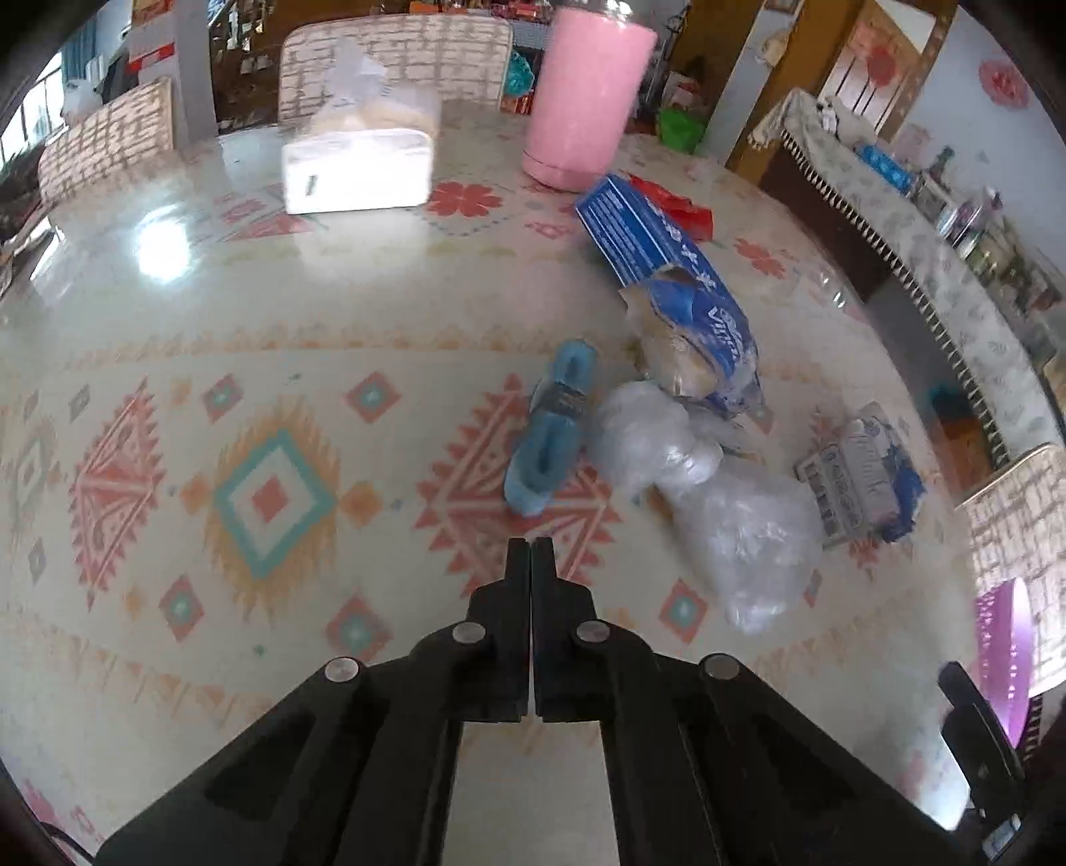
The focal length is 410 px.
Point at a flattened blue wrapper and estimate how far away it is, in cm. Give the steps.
Location: (551, 426)
Opposite edges: (527, 418), (583, 440)
Apparent size = √((583 − 527)² + (440 − 418)²) = 60 px
Actual size ≈ 2.0 cm
Distance = focal length × actual size ÷ apparent size = 410 × 2.0 ÷ 60 = 13.7 cm
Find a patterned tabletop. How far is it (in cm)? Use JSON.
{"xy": [266, 372], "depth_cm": 14.8}
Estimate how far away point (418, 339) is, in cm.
17.1
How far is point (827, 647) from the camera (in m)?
0.134
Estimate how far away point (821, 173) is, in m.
0.848
